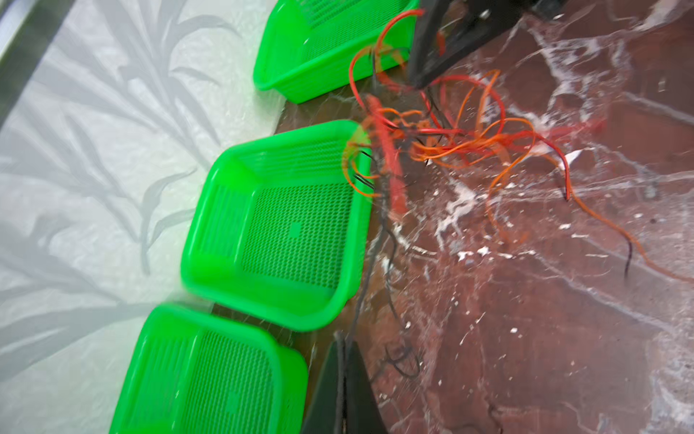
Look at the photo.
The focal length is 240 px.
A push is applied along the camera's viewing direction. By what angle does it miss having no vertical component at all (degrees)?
54

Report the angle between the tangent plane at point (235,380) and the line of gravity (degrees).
90

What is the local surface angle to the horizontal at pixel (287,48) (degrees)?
76

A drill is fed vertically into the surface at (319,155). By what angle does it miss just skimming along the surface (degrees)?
12

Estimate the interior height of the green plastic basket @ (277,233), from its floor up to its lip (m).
0.093

